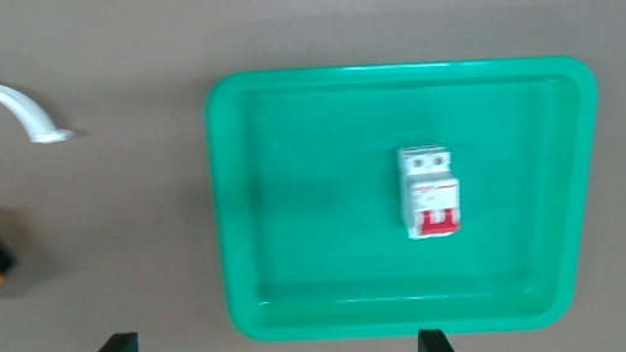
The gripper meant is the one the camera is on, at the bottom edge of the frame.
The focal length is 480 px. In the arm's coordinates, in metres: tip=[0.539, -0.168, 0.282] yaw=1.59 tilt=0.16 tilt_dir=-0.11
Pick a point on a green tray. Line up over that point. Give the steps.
Green tray: at (322, 262)
Spot straight below the gripper: (301, 145)
Offset right in the picture ≈ 0.019 m
Offset up in the picture ≈ -0.121 m
Picture right, in the arm's axes = (cos(yaw), sin(yaw)) = (cos(1.59), sin(1.59)) = (-0.019, 1.000)
Picture up, in the arm's axes = (-sin(yaw), cos(yaw)) = (-1.000, -0.019)
Move = offset right · picture right + offset up · picture up = 0.019 · (-0.019, 1.000) + (-0.121) · (-1.000, -0.019) = (0.121, 0.021) m
Goal = tip + move = (0.539, -0.168) + (0.121, 0.021) = (0.660, -0.147) m
Length of the move = √(0.121² + 0.021²) = 0.123 m
Lined up before moving (within 0.02 m)? 0.123 ≥ 0.02, so no
